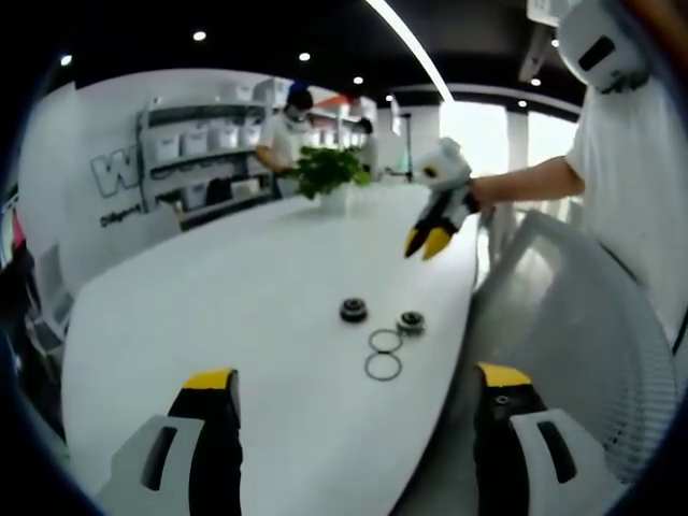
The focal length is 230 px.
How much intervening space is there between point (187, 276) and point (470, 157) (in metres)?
5.358

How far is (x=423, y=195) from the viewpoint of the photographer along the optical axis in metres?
1.353

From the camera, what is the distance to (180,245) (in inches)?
29.06

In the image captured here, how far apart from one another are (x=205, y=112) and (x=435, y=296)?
2685 mm

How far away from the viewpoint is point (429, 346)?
0.908 feet

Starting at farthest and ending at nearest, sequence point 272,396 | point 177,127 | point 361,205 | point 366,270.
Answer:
point 177,127
point 361,205
point 366,270
point 272,396

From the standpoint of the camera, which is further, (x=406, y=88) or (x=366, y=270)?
(x=406, y=88)

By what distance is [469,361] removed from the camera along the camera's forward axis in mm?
256

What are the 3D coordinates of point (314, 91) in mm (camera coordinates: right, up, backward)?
(-631, 2953, -3075)

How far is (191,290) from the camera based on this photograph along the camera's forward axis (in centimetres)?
42.3

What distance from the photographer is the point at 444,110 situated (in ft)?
13.239

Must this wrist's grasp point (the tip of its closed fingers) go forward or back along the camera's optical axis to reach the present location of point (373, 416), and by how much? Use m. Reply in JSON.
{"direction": "forward", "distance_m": 0.078}

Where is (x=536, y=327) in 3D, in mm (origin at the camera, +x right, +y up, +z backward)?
(201, -68, -181)

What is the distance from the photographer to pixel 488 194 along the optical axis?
1.069 feet

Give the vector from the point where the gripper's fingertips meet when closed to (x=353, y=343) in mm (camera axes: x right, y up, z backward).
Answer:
(-1, -47, -178)

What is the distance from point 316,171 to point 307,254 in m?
0.463

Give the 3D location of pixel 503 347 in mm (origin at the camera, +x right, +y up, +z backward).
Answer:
(183, -100, -218)

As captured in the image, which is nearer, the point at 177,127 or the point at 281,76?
the point at 177,127

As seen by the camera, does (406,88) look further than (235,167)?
Yes

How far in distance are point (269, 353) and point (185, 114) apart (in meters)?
2.581

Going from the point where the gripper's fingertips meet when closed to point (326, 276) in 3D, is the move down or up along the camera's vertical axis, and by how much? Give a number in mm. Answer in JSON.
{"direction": "up", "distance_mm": 33}

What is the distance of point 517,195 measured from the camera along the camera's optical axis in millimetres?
310

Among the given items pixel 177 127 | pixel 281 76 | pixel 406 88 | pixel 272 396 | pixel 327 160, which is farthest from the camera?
pixel 406 88

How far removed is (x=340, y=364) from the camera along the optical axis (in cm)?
26.1

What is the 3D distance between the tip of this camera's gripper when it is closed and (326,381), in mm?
148

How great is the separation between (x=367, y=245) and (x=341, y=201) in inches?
16.77

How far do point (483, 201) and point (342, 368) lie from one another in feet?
1.115
